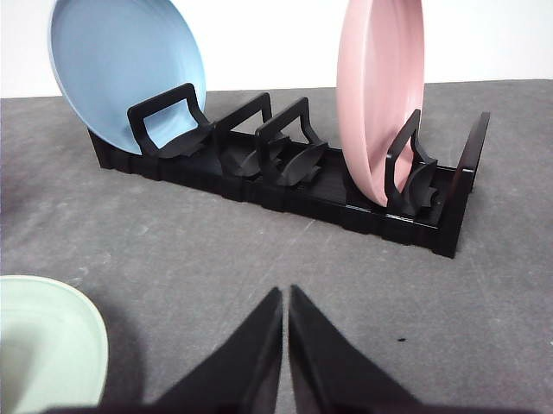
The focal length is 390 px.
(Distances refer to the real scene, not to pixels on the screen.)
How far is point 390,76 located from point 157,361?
316 millimetres

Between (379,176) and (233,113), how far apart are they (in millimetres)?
159

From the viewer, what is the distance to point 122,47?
1.463 ft

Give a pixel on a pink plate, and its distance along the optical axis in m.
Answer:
(380, 86), 0.364 m

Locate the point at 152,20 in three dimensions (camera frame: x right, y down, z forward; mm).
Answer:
(-158, -223, 472)

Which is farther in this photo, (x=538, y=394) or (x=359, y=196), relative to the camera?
(x=359, y=196)

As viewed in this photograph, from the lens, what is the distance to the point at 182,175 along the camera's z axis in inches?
16.57

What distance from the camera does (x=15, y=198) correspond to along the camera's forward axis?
421 millimetres

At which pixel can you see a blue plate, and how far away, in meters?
(130, 70), 0.457 meters

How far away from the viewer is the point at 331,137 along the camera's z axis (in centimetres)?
51.8

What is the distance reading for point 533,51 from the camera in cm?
64.7

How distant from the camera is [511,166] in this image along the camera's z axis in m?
0.43

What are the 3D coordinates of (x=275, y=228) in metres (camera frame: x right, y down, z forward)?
(-0.008, 0.021, 0.355)

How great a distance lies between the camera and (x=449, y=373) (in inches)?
9.02

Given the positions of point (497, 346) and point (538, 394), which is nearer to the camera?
point (538, 394)

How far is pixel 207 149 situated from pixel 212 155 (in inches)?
0.72

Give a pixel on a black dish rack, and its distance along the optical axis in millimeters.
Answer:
(295, 181), 388 millimeters

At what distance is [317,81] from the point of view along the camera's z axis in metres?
0.70

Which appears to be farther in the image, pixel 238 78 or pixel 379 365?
pixel 238 78

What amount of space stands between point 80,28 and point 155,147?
0.451 feet
